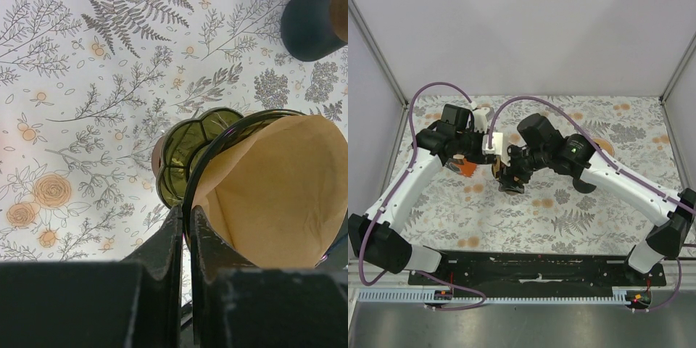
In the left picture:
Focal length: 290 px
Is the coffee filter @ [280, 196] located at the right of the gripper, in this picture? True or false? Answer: True
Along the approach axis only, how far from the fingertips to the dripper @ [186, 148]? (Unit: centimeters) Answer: That'd be 3.9cm.
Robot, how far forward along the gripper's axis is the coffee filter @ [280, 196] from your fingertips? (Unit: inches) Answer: It's 1.2in.
